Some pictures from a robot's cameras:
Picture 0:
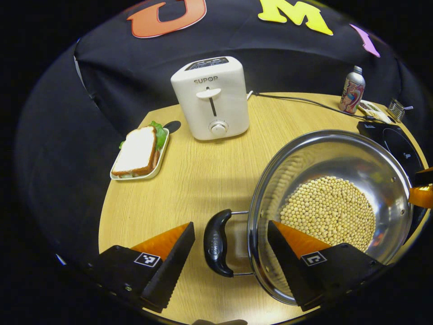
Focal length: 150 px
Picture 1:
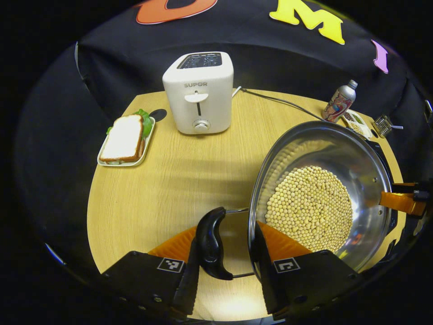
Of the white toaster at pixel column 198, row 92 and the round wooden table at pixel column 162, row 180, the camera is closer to the white toaster.
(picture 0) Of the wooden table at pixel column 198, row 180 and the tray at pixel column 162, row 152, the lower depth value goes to the wooden table.
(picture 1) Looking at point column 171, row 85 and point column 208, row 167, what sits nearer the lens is point column 171, row 85.
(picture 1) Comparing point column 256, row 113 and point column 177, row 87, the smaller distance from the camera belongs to point column 177, row 87.
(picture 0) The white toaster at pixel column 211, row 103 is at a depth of 209 millimeters.
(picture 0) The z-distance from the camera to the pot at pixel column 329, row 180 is 171 millimeters.
